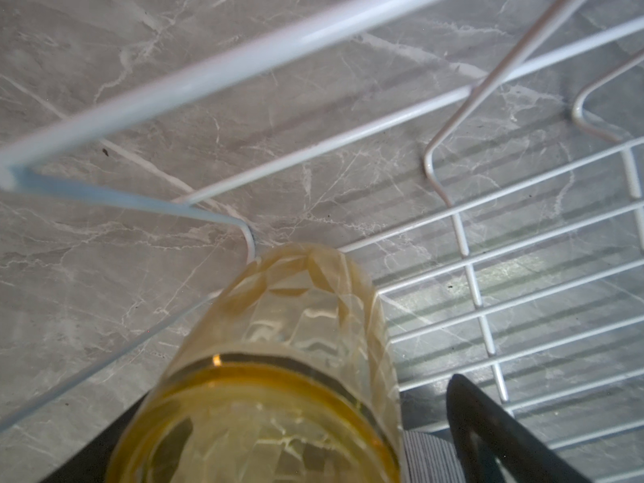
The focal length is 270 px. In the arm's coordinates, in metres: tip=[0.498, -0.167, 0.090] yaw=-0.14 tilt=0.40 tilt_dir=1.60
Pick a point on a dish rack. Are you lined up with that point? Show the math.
Dish rack: at (11, 159)
Where the gripper would land: (320, 316)
Error right in the picture ≈ -0.050 m
Error up in the picture ≈ 0.067 m
Picture right, in the arm's axes = (cos(yaw), sin(yaw)) = (cos(-0.14), sin(-0.14)) = (0.990, -0.140)
Picture up, in the arm's axes = (-sin(yaw), cos(yaw)) = (0.140, 0.990)
Move = error right · picture right + error up · picture up = -0.050 · (0.990, -0.140) + 0.067 · (0.140, 0.990) = (-0.040, 0.073) m
Target = tip + move = (0.498, -0.167) + (-0.040, 0.073) = (0.458, -0.094) m
Length of the move = √((-0.040)² + 0.073²) = 0.083 m
Lined up (within 0.02 m)? 0.083 ≥ 0.02, so no
